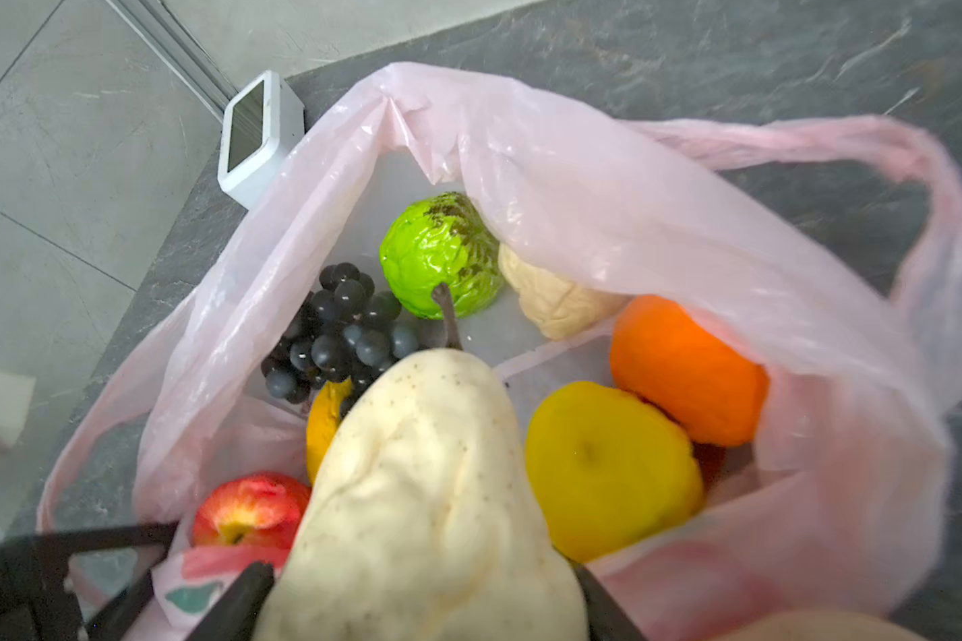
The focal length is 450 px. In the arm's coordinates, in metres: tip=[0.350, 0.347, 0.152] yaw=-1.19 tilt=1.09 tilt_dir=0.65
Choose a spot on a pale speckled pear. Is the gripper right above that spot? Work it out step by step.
Pale speckled pear: at (416, 482)
Spot straight below the gripper: (414, 585)
Error right in the picture ≈ 0.014 m
Error up in the picture ≈ 0.013 m
Picture right, in the arm's axes = (cos(yaw), sin(yaw)) = (cos(-1.19), sin(-1.19)) = (0.372, -0.928)
Picture up, in the arm's axes = (-sin(yaw), cos(yaw)) = (0.928, 0.372)
Move = error right * picture right + error up * picture up = 0.014 * (0.372, -0.928) + 0.013 * (0.928, 0.372) = (0.017, -0.008) m
Target = tip + move = (0.350, 0.347) + (0.017, -0.008) = (0.367, 0.339) m
Distance to move = sqrt(0.017^2 + (-0.008)^2) = 0.019 m
Lined up (within 0.02 m)? 0.019 < 0.02, so yes
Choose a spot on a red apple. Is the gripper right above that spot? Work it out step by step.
Red apple: at (248, 508)
Spot straight below the gripper: (414, 585)
Error right in the picture ≈ -0.129 m
Error up in the picture ≈ 0.040 m
Picture right, in the arm's axes = (cos(yaw), sin(yaw)) = (cos(-1.19), sin(-1.19)) = (0.372, -0.928)
Picture up, in the arm's axes = (-sin(yaw), cos(yaw)) = (0.928, 0.372)
Move = error right * picture right + error up * picture up = -0.129 * (0.372, -0.928) + 0.040 * (0.928, 0.372) = (-0.011, 0.135) m
Target = tip + move = (0.350, 0.347) + (-0.011, 0.135) = (0.339, 0.482) m
Distance to move = sqrt((-0.011)^2 + 0.135^2) = 0.135 m
Lined up (within 0.02 m)? 0.135 >= 0.02, so no
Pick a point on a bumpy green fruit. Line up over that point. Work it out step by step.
Bumpy green fruit: at (439, 257)
Spot straight below the gripper: (414, 585)
Error right in the picture ≈ -0.022 m, ignoring height (the point only appears right of the landing spot because of the viewpoint)
Error up in the picture ≈ 0.146 m
Picture right, in the arm's axes = (cos(yaw), sin(yaw)) = (cos(-1.19), sin(-1.19)) = (0.372, -0.928)
Picture up, in the arm's axes = (-sin(yaw), cos(yaw)) = (0.928, 0.372)
Move = error right * picture right + error up * picture up = -0.022 * (0.372, -0.928) + 0.146 * (0.928, 0.372) = (0.127, 0.075) m
Target = tip + move = (0.350, 0.347) + (0.127, 0.075) = (0.477, 0.422) m
Distance to move = sqrt(0.127^2 + 0.075^2) = 0.147 m
Already lined up (within 0.02 m)? 0.147 >= 0.02, so no
